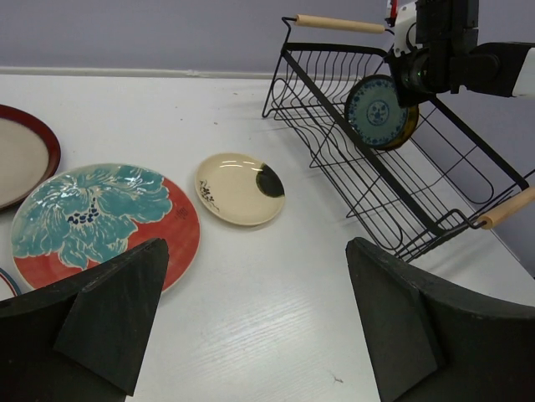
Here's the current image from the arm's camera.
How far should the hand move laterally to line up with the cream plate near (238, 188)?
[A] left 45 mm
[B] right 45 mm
[A] left 45 mm
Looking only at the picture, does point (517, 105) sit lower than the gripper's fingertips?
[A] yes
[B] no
[B] no
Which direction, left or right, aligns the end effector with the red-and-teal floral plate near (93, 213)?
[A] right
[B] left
[B] left
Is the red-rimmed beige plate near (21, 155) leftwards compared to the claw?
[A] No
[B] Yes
[B] Yes
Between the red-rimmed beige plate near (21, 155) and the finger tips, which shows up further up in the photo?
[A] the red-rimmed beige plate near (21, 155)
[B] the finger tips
[A] the red-rimmed beige plate near (21, 155)
